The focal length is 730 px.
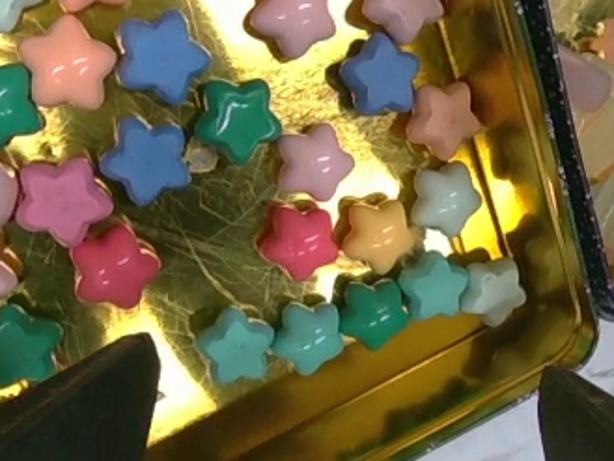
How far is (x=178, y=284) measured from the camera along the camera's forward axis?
22.4 centimetres

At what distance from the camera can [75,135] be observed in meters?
0.208

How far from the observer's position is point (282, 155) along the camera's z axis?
21.8 centimetres

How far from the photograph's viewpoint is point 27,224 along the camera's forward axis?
0.199 metres

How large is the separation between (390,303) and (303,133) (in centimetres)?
6.0

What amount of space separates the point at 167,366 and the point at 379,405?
69 mm

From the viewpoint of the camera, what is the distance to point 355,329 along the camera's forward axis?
233mm

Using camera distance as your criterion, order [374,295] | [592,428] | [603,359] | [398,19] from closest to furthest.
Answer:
1. [592,428]
2. [398,19]
3. [374,295]
4. [603,359]

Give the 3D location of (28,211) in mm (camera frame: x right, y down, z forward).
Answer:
(-71, -4, 196)

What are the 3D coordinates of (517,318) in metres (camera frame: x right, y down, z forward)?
(0.073, 0.030, 0.246)

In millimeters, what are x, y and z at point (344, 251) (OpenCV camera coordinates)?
(12, 7, 228)

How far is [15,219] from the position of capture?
0.207 meters

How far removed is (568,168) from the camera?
202 millimetres

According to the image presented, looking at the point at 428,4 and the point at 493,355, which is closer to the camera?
the point at 428,4

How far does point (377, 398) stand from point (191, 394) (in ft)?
0.199

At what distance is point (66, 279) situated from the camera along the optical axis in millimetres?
215

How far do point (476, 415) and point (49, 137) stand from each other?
0.143 m

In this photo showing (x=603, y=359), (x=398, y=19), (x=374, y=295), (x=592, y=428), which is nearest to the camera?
(x=592, y=428)

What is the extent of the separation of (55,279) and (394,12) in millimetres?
123

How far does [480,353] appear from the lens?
24.3cm

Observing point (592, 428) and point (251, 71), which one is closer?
point (592, 428)

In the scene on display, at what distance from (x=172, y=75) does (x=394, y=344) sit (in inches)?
4.43
